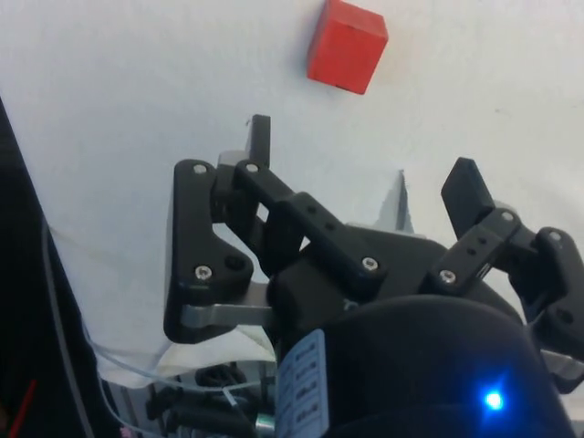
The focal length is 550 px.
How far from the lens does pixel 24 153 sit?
551 mm

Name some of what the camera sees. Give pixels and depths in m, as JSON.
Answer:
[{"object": "red cube", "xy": [346, 46], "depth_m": 0.423}]

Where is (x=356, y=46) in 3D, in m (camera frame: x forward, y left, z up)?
(0.422, -0.047, 0.138)

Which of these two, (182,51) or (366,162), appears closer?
(182,51)

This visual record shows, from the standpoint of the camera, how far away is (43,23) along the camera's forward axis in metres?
0.47

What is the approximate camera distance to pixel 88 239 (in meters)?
0.62

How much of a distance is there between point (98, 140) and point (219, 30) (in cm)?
16.6

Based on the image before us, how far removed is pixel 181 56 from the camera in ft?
1.59

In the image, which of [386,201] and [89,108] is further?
[386,201]

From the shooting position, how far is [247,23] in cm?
46.5

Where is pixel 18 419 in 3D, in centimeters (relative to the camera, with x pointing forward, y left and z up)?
(92.7, 45.6, -31.6)

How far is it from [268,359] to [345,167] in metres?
0.27

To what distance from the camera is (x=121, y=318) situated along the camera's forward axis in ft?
2.30

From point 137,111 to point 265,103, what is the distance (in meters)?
0.12

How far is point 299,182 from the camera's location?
0.56 metres

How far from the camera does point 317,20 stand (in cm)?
46.2

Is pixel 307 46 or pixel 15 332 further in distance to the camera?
pixel 15 332

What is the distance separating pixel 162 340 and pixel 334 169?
0.34 metres
